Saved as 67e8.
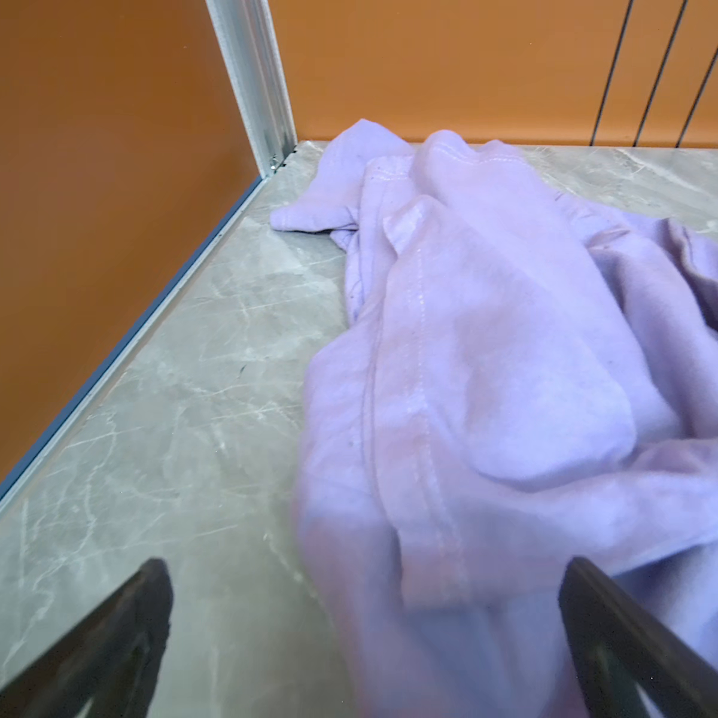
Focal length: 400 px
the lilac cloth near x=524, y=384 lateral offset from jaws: right: 5.4 cm
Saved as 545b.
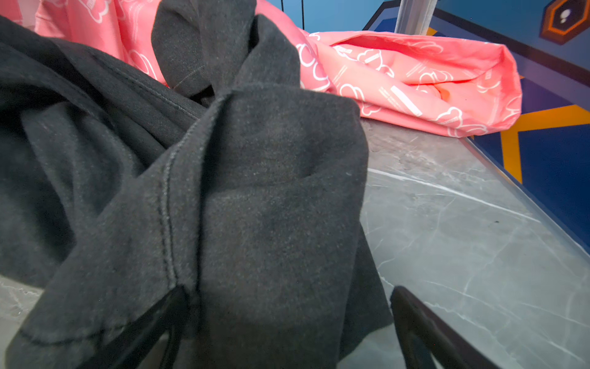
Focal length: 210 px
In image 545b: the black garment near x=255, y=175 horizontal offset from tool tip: left: 1.4 cm
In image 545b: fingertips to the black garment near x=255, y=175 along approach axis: 2.1 cm
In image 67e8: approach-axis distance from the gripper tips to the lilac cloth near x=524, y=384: 5.7 cm
